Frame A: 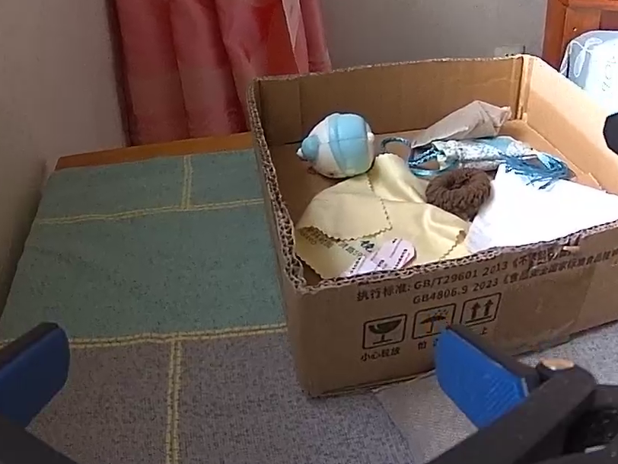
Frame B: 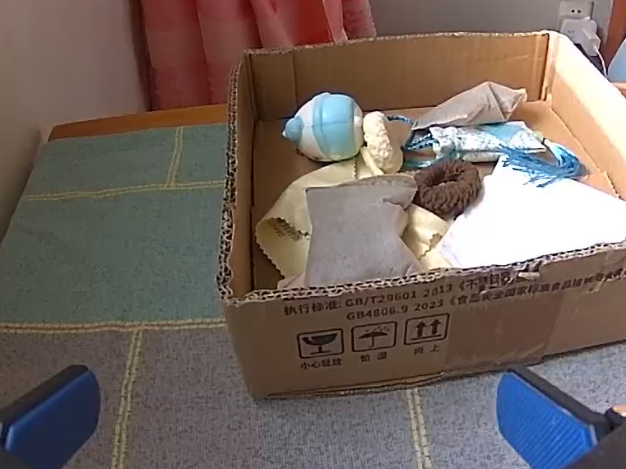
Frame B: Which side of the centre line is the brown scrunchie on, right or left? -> right
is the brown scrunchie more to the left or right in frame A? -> right
